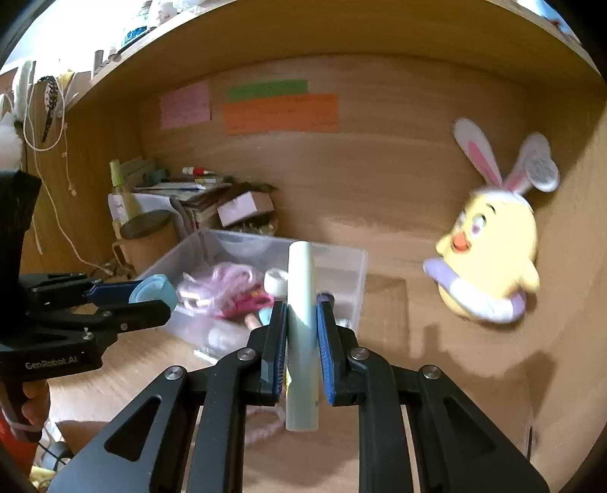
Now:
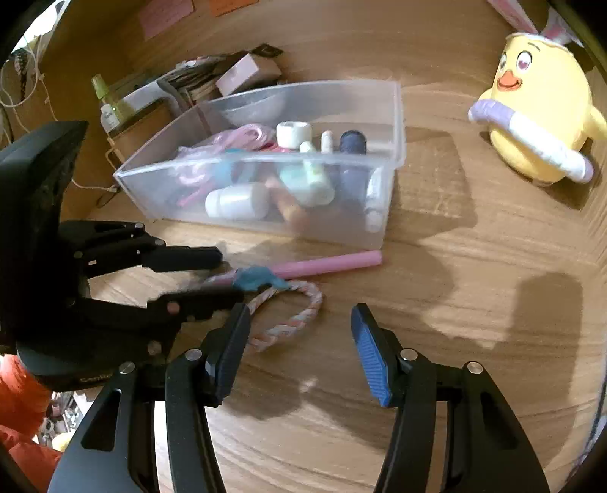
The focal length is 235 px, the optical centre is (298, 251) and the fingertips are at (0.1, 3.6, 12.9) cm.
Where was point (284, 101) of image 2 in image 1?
[273, 246]
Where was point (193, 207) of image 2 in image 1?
[195, 334]
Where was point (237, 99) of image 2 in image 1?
[235, 236]
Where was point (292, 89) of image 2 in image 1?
[280, 242]
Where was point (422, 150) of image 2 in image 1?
[378, 301]
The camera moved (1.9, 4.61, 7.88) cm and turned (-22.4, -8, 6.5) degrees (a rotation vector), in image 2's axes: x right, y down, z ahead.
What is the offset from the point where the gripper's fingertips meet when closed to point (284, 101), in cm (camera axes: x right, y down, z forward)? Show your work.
Match in image 1: (273, 246)
Lens distortion: too large to triangulate
Depth by eye ≈ 22.9 cm
Right of the camera ≈ -1.7 cm
Down from the camera ≈ -17.3 cm
From the fingertips = (right, down, depth) - fingertips = (-1.7, -17.3, 22.9) - (0.1, 3.6, 12.9) = (-1.8, -20.9, 10.0) cm
Would the fingertips close on that exact spot? no
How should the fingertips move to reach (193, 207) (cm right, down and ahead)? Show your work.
Match in image 1: (195, 334)
Lens distortion: significant, but it mostly cancels in the depth
Without the rotation = (195, 334) rotated by (22.4, 8, -6.5) degrees = (241, 246)
Parallax in x = 241 - 193 = 48 px
Pixels from centre = 241 - 298 = -57 px
Depth = (focal length × move right - pixels from centre × move ahead) / parallax = (235 × 1.9 - (-57) × 7.88) / 48 = (446.5 - (-449.16)) / 48 = 895.66 / 48 = 18.7 cm
Right of the camera ≈ -9.1 cm
Down from the camera ≈ -3.9 cm
From the fingertips = (right, down, depth) - fingertips = (-9.1, -3.9, 18.7) - (0.1, 3.6, 12.9) = (-9.2, -7.5, 5.8) cm
Would the fingertips close on that exact spot? no
